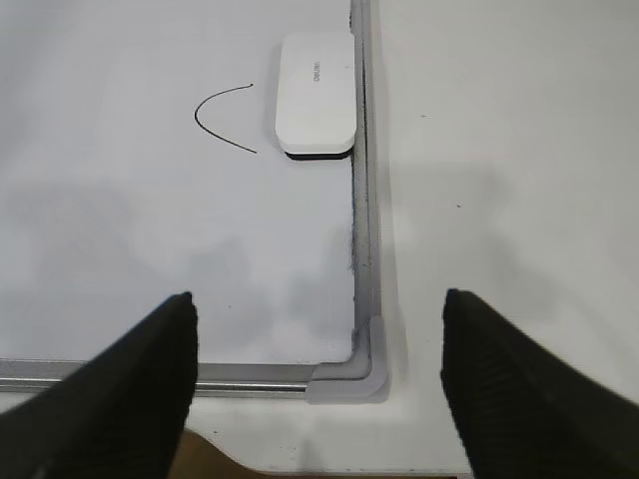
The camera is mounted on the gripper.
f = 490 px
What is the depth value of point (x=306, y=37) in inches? 16.9
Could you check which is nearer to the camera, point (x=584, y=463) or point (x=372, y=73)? point (x=584, y=463)
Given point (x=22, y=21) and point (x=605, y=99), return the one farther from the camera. point (x=22, y=21)
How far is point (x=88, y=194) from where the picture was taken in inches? 14.8
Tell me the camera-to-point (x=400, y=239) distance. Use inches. 13.9
